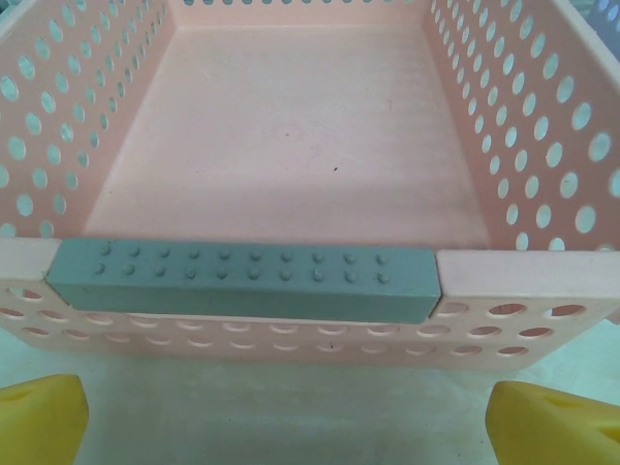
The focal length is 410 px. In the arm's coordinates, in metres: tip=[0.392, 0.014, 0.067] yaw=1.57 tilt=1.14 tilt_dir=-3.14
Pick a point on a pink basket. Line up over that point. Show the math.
Pink basket: at (446, 126)
Going straight down, the gripper lands at: (286, 456)
Error right in the image ≈ 0.092 m
Error up in the image ≈ 0.170 m
Image right, in the arm's axes = (cos(yaw), sin(yaw)) = (cos(1.57), sin(1.57)) = (0.001, 1.000)
Image up, in the arm's axes = (-sin(yaw), cos(yaw)) = (-1.000, 0.001)
Move = error right × image right + error up × image up = 0.092 × (0.001, 1.000) + 0.170 × (-1.000, 0.001) = (-0.170, 0.092) m
Target = tip + move = (0.392, 0.014) + (-0.170, 0.092) = (0.222, 0.106) m
Distance to move = √((-0.170)² + 0.092²) = 0.193 m
Lined up to begin with (within 0.02 m)? 0.193 ≥ 0.02, so no
